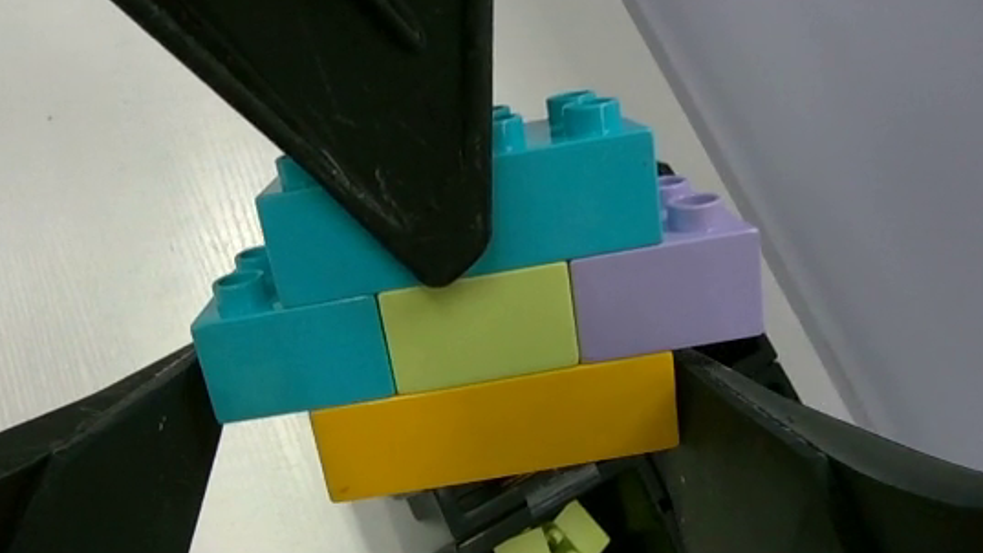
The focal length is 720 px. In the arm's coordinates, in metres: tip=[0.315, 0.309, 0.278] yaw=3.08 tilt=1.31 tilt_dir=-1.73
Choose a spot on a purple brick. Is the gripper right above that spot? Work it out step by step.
Purple brick: at (681, 293)
Spot straight below the gripper: (433, 356)
Offset right in the image ≈ 0.027 m
Offset up in the image ≈ 0.001 m
Image right, in the arm's axes = (cos(yaw), sin(yaw)) = (cos(3.08), sin(3.08)) = (-0.998, 0.062)
Image up, in the arm's axes = (-sin(yaw), cos(yaw)) = (-0.062, -0.998)
Move = offset right × image right + offset up × image up = 0.027 × (-0.998, 0.062) + 0.001 × (-0.062, -0.998) = (-0.027, 0.001) m
Target = tip + move = (0.315, 0.309) + (-0.027, 0.001) = (0.288, 0.310) m
Length of the move = √((-0.027)² + 0.001²) = 0.027 m
Lined up (within 0.02 m)? 0.027 ≥ 0.02, so no
